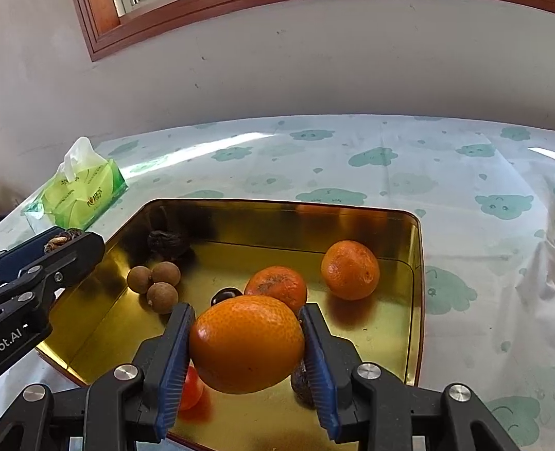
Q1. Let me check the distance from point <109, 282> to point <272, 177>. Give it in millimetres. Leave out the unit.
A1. 225

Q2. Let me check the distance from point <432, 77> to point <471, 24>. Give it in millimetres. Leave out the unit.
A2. 143

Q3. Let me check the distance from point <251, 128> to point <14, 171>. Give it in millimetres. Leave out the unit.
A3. 1596

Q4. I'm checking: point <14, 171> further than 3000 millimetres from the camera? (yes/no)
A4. No.

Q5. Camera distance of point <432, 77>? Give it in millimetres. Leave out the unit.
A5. 511

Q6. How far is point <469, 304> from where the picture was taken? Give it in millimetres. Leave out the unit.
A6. 194

